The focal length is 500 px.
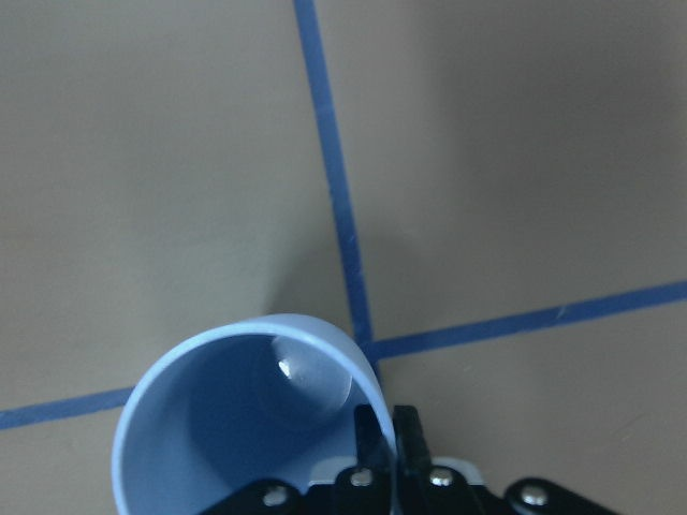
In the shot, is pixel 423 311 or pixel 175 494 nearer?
pixel 175 494

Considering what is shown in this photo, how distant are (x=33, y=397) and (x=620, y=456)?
1.005 feet

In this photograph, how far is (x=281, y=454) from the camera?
0.729ft

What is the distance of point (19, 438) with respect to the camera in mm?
257

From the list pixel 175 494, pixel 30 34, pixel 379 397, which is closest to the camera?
pixel 379 397

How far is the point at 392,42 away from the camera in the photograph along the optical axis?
0.791ft

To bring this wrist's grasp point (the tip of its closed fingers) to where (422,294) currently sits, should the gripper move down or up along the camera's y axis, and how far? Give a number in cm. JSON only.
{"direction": "up", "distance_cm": 4.0}

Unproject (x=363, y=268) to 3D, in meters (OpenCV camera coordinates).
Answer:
(0.009, 0.005, 0.251)

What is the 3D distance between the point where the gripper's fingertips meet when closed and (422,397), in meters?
0.10

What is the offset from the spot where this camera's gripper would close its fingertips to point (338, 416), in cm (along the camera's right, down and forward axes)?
(-1.6, 1.7, 7.6)

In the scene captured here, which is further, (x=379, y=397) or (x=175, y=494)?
(x=175, y=494)

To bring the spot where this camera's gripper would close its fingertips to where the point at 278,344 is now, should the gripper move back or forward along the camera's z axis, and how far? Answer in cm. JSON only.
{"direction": "forward", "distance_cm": 8.0}

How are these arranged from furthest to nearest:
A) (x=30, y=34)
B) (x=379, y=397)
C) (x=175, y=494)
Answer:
(x=30, y=34)
(x=175, y=494)
(x=379, y=397)

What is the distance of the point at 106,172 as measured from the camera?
0.25 meters

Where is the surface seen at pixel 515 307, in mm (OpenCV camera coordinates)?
(86, 24, 253)

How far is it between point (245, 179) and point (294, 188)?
0.03m

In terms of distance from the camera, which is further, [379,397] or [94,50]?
[94,50]

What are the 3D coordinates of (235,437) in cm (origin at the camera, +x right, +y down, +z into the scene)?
(-4.7, 7.5, 21.1)

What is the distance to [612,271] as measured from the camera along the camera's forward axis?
251 millimetres

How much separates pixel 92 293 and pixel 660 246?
287 millimetres

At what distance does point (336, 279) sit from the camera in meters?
0.25

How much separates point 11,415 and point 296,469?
0.16 m

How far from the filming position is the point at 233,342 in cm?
22.1

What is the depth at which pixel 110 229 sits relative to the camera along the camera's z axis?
24.9cm

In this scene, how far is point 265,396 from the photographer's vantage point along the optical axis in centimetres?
24.0

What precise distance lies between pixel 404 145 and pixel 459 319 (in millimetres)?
92

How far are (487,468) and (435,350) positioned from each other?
0.07 m
